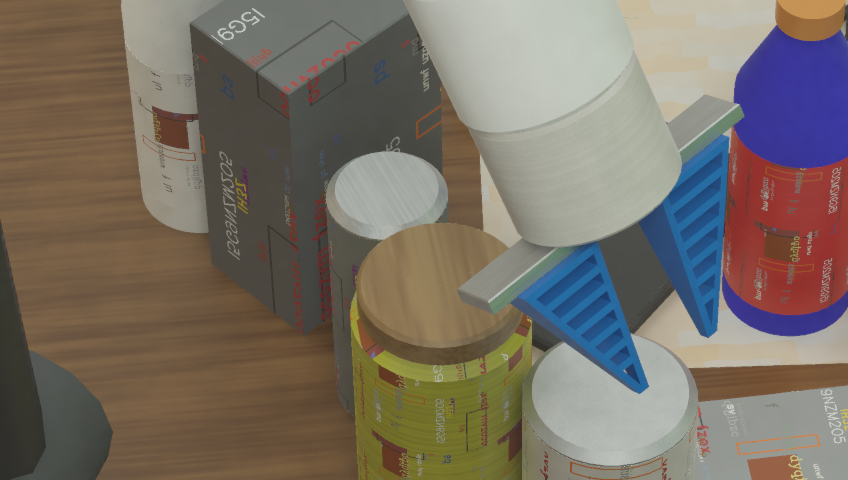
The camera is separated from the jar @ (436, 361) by 1.46 m.
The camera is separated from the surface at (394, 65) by 1.59 m.
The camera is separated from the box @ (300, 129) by 1.56 m.
